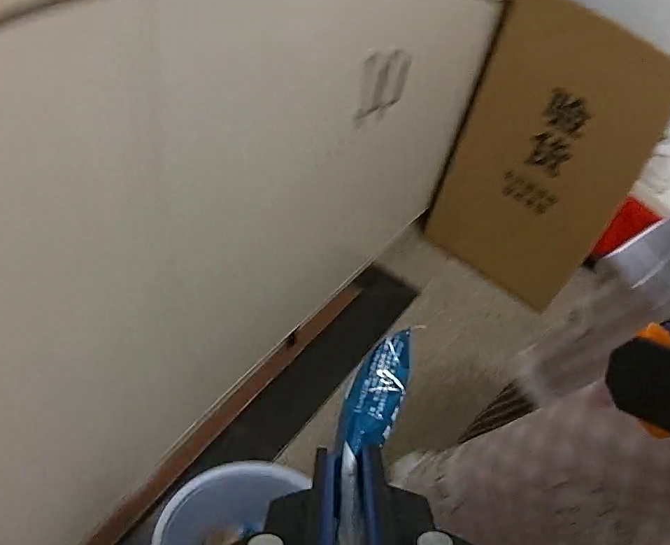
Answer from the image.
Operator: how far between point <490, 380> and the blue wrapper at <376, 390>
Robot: The distance of point <490, 380> from the blue wrapper at <376, 390> is about 94.7cm.
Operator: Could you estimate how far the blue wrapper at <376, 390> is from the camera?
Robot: Relative to the camera, the blue wrapper at <376, 390> sits at a depth of 12.8cm.
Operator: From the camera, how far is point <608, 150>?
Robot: Point <608, 150> sits 85.9cm from the camera.
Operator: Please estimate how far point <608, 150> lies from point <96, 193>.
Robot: The vector from point <608, 150> to point <96, 193> has a length of 103.1cm.
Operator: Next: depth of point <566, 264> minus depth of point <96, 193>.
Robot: Point <566, 264> is more remote from the camera than point <96, 193> by 74.4cm.
